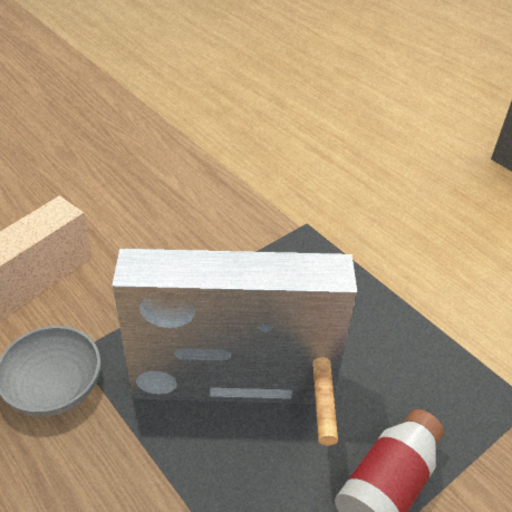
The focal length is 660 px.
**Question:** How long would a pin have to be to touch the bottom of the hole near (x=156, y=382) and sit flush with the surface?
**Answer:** 0.5 inches

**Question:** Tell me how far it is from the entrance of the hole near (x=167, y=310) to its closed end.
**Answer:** 0.3 inches

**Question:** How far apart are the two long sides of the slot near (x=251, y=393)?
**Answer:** 0.5 inches

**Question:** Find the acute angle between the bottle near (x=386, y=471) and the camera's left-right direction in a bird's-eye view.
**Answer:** 52 degrees

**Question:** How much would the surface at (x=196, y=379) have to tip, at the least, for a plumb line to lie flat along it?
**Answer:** 0 degrees

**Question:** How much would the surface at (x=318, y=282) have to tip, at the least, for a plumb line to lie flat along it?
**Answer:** 90 degrees

